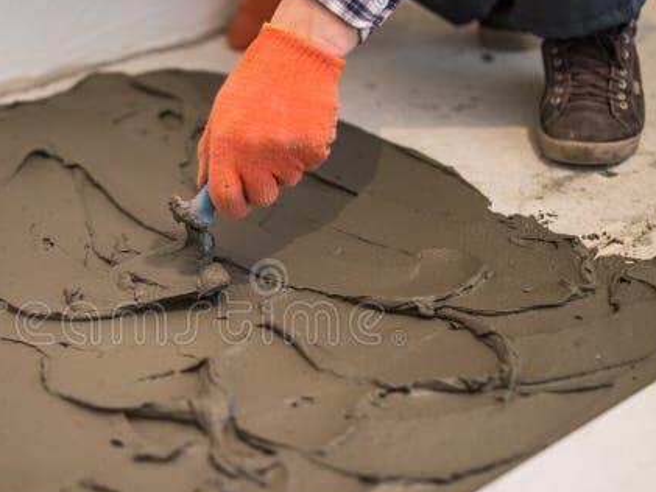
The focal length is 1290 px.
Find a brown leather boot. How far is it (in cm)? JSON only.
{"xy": [591, 98], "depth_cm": 123.1}
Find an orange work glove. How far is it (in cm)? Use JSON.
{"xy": [268, 120], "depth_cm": 100.6}
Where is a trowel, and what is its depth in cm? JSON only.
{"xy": [176, 260], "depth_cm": 108.7}
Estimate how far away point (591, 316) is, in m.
1.028
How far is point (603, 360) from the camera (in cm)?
98.9
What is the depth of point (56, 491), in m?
0.903
